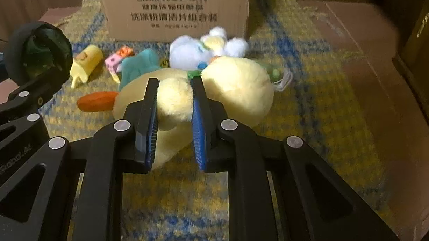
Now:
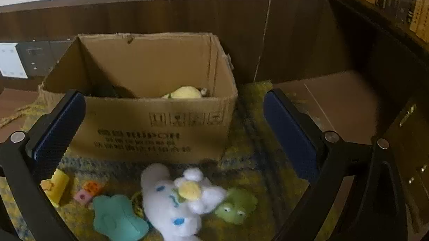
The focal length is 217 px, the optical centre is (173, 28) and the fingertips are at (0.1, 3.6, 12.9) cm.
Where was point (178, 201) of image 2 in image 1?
[202, 48]
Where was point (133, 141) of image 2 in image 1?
[166, 5]
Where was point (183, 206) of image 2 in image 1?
[207, 53]
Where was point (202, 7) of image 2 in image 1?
out of view
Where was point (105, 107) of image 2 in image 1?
out of view
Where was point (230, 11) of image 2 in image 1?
out of view
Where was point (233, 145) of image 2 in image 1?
[257, 33]
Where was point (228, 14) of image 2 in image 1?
out of view
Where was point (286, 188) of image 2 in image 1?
[307, 71]
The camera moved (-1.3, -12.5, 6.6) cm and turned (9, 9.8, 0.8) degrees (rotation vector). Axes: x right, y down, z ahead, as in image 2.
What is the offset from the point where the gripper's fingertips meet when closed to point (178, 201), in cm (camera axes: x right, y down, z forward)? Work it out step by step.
Same point in image 1: (202, 48)
Lens distortion: too large to triangulate
Estimated depth ≈ 18.1 cm
Right of the camera ≈ 0.5 cm
Down from the camera ≈ 18.9 cm
Offset = (right, down, depth) − fingertips = (0.5, 18.9, 18.1) − (0.1, 3.6, 12.9) = (0.4, 15.3, 5.2) cm
Between the fingers? no
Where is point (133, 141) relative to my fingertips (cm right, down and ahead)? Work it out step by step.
Same point in image 1: (166, 5)
Lens distortion: too large to triangulate
Estimated depth ≈ 24.5 cm
Right of the camera ≈ -5.1 cm
Down from the camera ≈ 14.3 cm
Offset = (right, down, depth) − fingertips = (-5.1, 14.3, 24.5) − (0.1, 3.6, 12.9) = (-5.2, 10.7, 11.6) cm
Between the fingers? no
